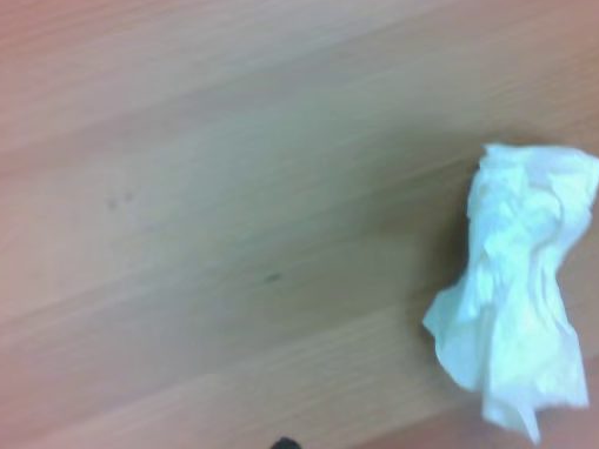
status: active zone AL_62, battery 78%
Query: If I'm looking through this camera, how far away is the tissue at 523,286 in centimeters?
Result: 22.0 cm
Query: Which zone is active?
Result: AL_62
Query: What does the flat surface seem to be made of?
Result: Wood, or a wood-look material.
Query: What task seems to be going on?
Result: The gripper may be about to pick up the crumpled white tissue, though it isn't holding it yet.
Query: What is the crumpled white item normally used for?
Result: It looks like a tissue, normally used for wiping or blowing the nose.
